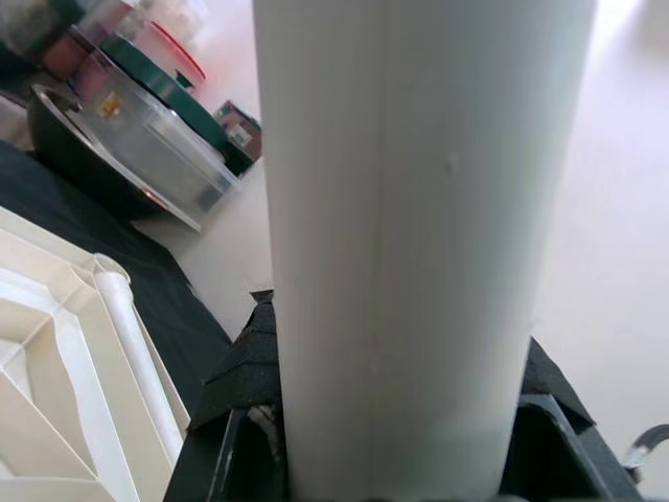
[request] I want to know how far the point at <314, 348> is from the camera.
[reply] 59 mm.
[request] Guess how far the point at <347, 442> is from the lens.
[reply] 60 mm.
[request] Could you estimate how far the point at <418, 477> is from the camera?
[reply] 60 mm.
[request] Give the 3D distance separating the point at <347, 442> and the point at <294, 44>.
[reply] 53 mm.
[request] What's the distance from my viewpoint to the point at <294, 44>?
[reply] 48 mm.
